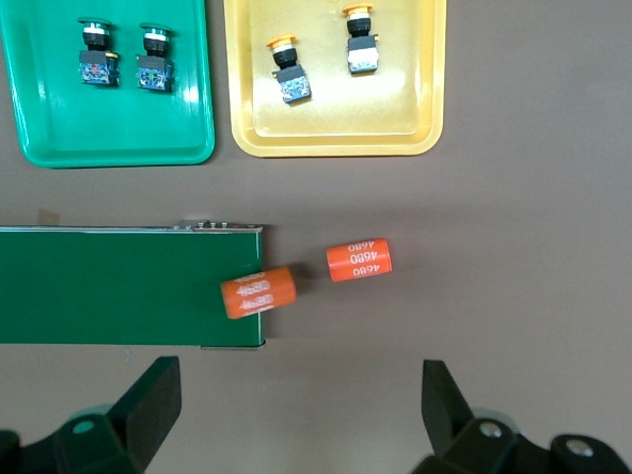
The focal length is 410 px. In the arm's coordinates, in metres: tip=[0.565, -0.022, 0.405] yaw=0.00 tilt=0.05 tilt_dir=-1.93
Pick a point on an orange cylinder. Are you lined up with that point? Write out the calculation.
Orange cylinder: pixel (255, 293)
Going straight down, the gripper lands at: (326, 216)
Error right in the picture ≈ -0.083 m
Error up in the picture ≈ -0.079 m
Picture right, in the arm's axes = (cos(yaw), sin(yaw)) = (cos(0.00), sin(0.00)) = (1.000, 0.000)
Picture up, in the arm's axes = (-sin(yaw), cos(yaw)) = (0.000, 1.000)
Move = error right × picture right + error up × picture up = -0.083 × (1.000, 0.000) + (-0.079) × (0.000, 1.000) = (-0.083, -0.079) m
Target = tip + move = (0.565, -0.022) + (-0.083, -0.079) = (0.482, -0.101) m
Distance to move = √((-0.083)² + (-0.079)²) = 0.115 m
Lined up (within 0.02 m)? 0.115 ≥ 0.02, so no
